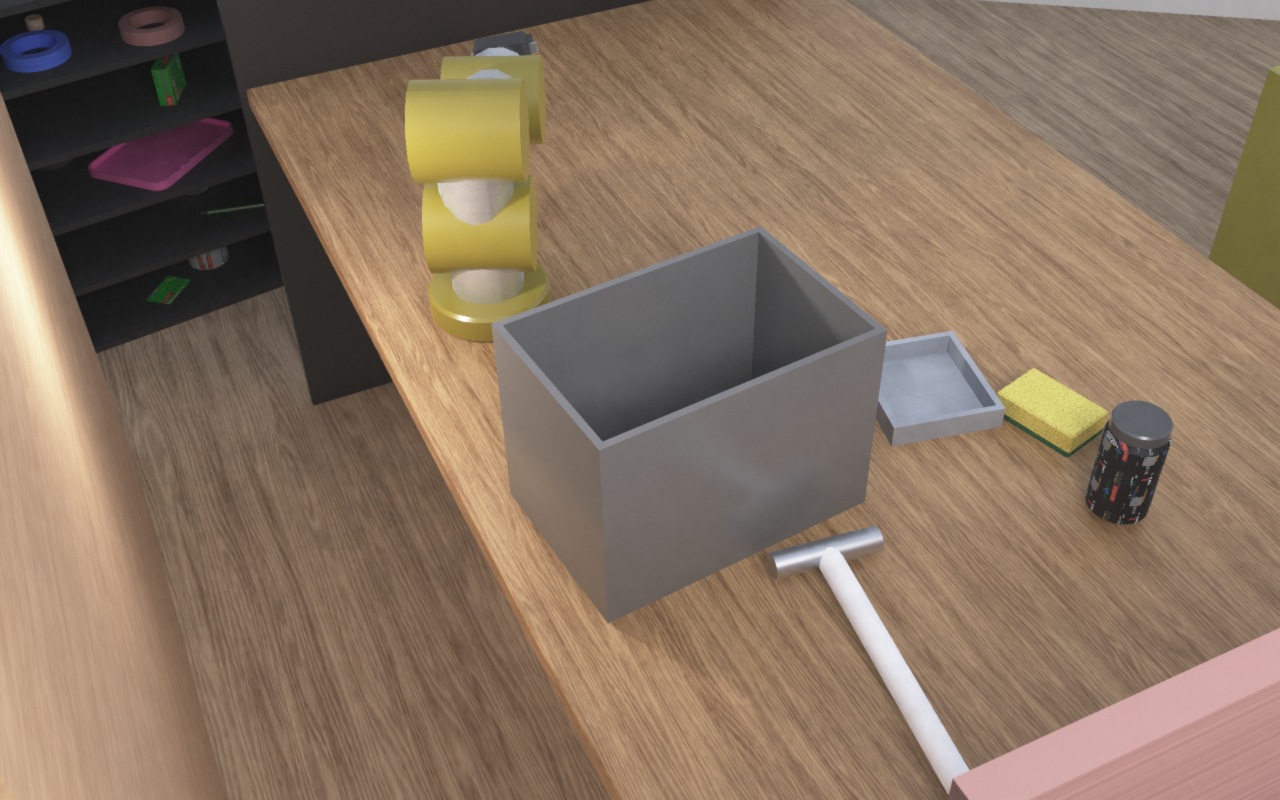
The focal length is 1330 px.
Question: Quick one: depth of the jar at (1129, 462)?
A) 28 centimetres
B) 59 centimetres
C) 126 centimetres
Answer: C) 126 centimetres

Question: Depth-wise, the hammer at (874, 636) or the tray at (933, 391): which comes first?
A) the hammer
B) the tray
Answer: A) the hammer

Question: Which is closer: the point at (713, 234), the sponge at (1051, 412)?
A) the point at (713, 234)
B) the sponge at (1051, 412)
Answer: B) the sponge at (1051, 412)

Question: Hey, which is nearer the camera, the point at (560, 309) or the point at (482, 401)?
A) the point at (482, 401)
B) the point at (560, 309)
Answer: B) the point at (560, 309)

Question: Distance of the point at (632, 385) from camera < 60 centimetres?
A) Yes
B) No
Answer: B) No

Question: how far away is the point at (568, 619) from the camera in this shot
A) 124 centimetres
B) 179 centimetres
Answer: A) 124 centimetres

Question: The sponge at (1051, 412) and the tray at (933, 391): distance?
A) 13 centimetres
B) 7 centimetres
Answer: A) 13 centimetres

